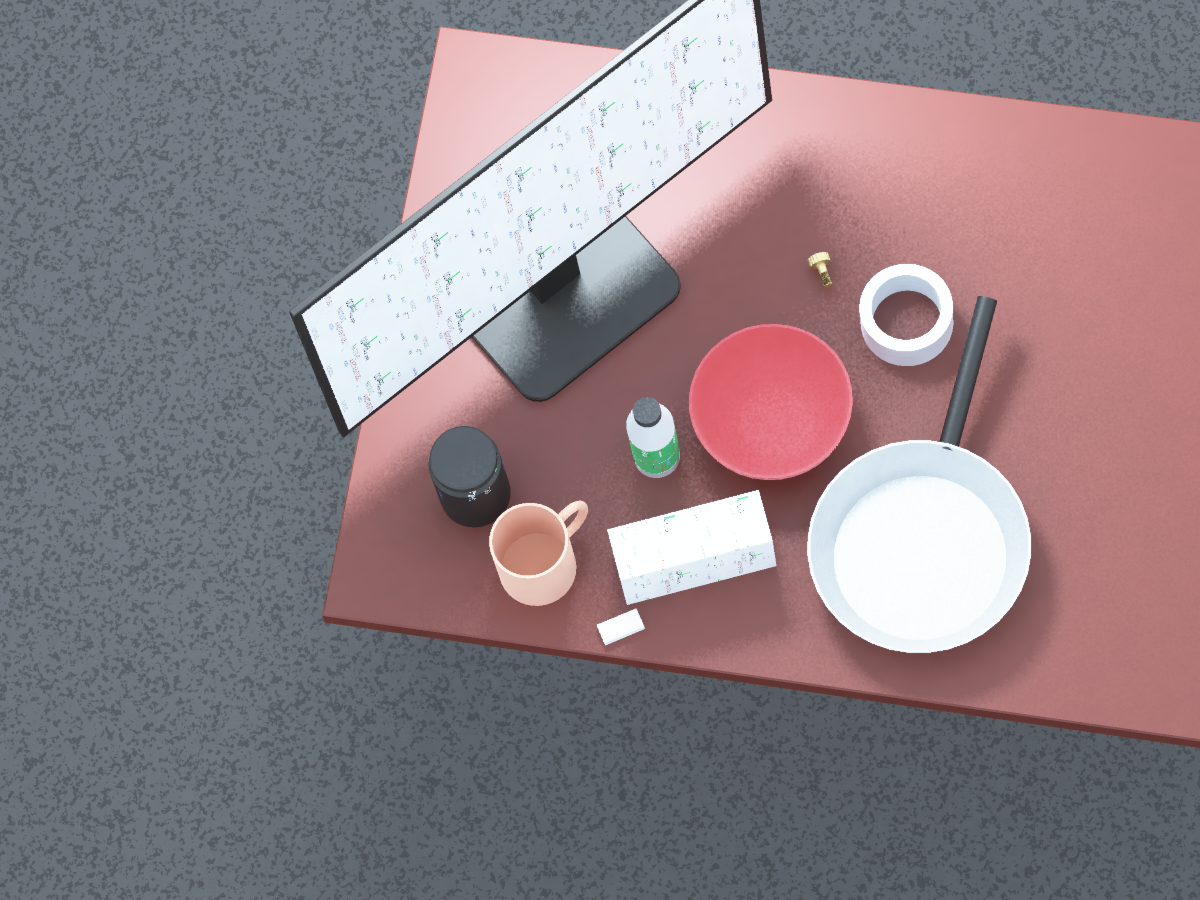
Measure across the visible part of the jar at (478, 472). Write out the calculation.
Real size ≈ 7.7 cm
Edges: (435, 487), (503, 465)
Size in the image = √((503 − 435)² + (487 − 465)²) = 71 px
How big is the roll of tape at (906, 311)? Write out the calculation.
Real size ≈ 11.1 cm
Edges: (906, 264), (906, 365)
Size in the image = 365 − 264 = 101 px
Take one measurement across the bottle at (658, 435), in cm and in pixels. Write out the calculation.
Real size ≈ 4.9 cm
Edges: (630, 442), (675, 432)
Size in the image = √((675 − 630)² + (442 − 432)²) = 46 px
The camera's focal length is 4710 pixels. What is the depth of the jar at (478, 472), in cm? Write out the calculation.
Distance from the camera = focal length × real size ÷ size in the image = 4710 × 7.7 ÷ 71 = 510.8 cm
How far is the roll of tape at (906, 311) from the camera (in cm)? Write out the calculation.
Distance from the camera = focal length × real size ÷ size in the image = 4710 × 11.1 ÷ 101 = 517.6 cm
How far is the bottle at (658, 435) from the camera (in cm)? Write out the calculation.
Distance from the camera = focal length × real size ÷ size in the image = 4710 × 4.9 ÷ 46 = 501.7 cm
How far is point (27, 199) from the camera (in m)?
6.077
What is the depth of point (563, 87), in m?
5.313
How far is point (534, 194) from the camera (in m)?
4.927
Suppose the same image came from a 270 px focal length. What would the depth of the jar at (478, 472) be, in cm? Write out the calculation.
Distance from the camera = focal length × real size ÷ size in the image = 270 × 7.7 ÷ 71 = 29.3 cm
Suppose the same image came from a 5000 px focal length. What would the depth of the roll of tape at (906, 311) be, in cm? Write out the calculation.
Distance from the camera = focal length × real size ÷ size in the image = 5000 × 11.1 ÷ 101 = 549.5 cm
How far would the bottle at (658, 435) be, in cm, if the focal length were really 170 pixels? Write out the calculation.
Distance from the camera = focal length × real size ÷ size in the image = 170 × 4.9 ÷ 46 = 18.1 cm
